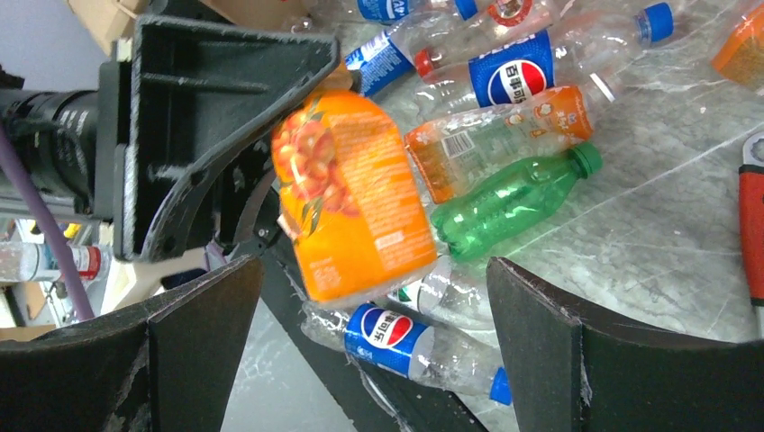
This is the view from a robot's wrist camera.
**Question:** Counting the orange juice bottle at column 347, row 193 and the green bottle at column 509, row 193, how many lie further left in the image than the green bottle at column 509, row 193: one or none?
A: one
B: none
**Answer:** A: one

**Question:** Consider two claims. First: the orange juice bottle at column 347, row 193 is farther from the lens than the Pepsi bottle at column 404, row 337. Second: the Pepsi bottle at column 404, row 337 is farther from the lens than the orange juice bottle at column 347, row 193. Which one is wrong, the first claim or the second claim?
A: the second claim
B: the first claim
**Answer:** B: the first claim

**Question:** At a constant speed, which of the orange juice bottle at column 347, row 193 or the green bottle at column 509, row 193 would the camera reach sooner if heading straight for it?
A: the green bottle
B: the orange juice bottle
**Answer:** B: the orange juice bottle

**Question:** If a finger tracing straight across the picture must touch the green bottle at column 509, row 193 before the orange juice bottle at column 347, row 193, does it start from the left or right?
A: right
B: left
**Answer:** A: right

